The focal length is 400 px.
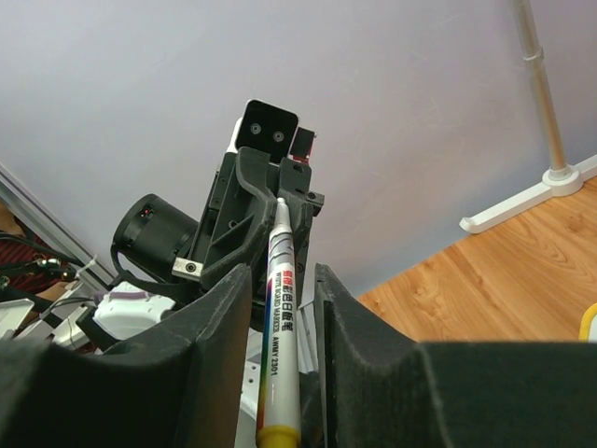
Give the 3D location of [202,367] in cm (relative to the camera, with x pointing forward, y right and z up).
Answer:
(7.0, -1.7, -2.5)

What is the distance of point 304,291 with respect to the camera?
2.673 ft

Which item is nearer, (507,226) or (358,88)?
(358,88)

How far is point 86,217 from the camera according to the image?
26.80 inches

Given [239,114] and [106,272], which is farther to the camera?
[106,272]

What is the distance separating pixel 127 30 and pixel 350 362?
2.083 feet

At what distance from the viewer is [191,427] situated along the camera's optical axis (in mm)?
65

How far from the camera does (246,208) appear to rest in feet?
0.782

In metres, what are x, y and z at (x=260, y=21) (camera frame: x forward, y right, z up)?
(0.581, -0.055, 0.297)

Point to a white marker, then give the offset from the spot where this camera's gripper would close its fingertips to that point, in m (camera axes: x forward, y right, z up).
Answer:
[278,308], offset (-0.026, 0.000, -0.007)

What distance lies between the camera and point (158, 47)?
22.78 inches

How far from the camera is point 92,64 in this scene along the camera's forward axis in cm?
57.7

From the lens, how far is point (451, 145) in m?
0.709

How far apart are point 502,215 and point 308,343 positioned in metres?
0.424

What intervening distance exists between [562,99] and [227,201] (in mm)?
696

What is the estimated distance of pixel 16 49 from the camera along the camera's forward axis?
0.557 meters

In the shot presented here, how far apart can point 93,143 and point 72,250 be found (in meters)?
0.191

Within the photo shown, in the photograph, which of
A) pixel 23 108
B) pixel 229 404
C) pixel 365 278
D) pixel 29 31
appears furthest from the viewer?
pixel 365 278
